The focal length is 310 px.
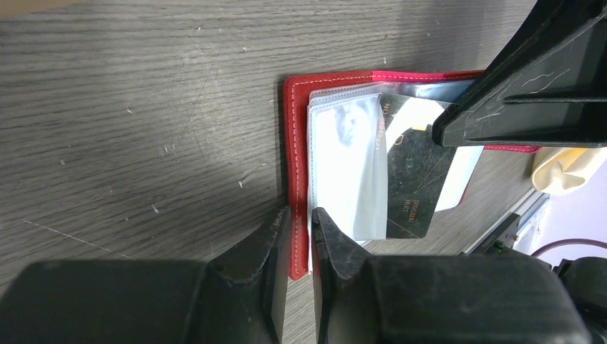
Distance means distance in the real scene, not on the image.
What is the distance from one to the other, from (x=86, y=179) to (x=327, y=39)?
0.109 meters

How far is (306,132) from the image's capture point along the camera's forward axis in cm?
14.0

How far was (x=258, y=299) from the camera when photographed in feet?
0.201

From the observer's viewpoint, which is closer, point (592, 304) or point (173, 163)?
point (173, 163)

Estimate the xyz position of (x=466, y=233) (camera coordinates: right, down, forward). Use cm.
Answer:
(18.0, 6.6, 33.9)

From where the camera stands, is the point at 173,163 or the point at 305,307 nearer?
the point at 173,163

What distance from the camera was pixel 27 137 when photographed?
0.271 ft

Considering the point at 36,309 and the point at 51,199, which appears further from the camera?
the point at 51,199

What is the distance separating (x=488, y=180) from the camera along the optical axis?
338 mm

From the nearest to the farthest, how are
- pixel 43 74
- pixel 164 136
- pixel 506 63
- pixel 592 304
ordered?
pixel 43 74
pixel 164 136
pixel 506 63
pixel 592 304

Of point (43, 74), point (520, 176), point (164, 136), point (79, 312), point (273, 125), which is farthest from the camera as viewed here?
point (520, 176)

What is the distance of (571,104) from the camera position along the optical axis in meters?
0.157

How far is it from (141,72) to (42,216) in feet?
0.169

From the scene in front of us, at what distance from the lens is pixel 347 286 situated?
44 millimetres

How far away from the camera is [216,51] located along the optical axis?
109 millimetres

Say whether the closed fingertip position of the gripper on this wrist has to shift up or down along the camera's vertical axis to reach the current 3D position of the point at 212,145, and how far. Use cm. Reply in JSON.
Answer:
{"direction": "up", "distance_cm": 2.9}

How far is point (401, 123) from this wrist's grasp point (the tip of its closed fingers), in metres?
0.074

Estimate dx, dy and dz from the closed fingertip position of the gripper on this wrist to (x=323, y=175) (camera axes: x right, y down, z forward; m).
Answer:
(0.013, -0.017, 0.003)

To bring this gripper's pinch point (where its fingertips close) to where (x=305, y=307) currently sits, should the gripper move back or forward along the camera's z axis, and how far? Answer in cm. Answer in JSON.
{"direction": "forward", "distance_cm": 3.5}

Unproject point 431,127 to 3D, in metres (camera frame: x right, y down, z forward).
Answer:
(0.071, -0.026, 0.172)

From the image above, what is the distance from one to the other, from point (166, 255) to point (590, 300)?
1.237ft

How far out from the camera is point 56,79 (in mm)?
83

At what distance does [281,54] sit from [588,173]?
1.490ft

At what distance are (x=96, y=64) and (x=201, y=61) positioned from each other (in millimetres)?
31

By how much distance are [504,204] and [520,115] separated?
0.303 metres

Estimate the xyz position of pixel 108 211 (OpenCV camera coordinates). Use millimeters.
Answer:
(-64, 12, 100)

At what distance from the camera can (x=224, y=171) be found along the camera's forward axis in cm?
12.4
